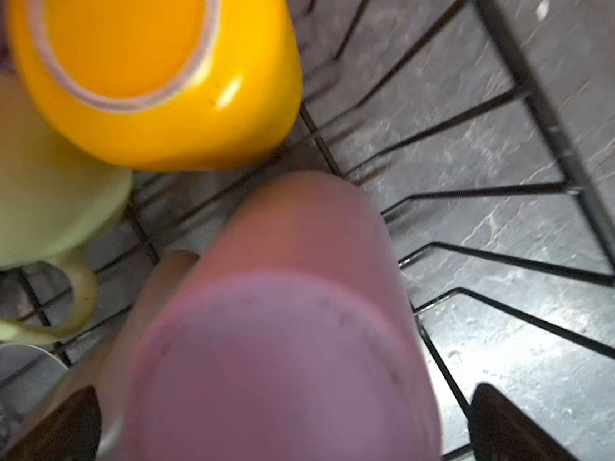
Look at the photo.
The yellow mug located at x=152, y=20 is positioned to the gripper's left.
In the pointing direction, the distance still to close between the jaws and the yellow mug located at x=152, y=20 is 43 millimetres.
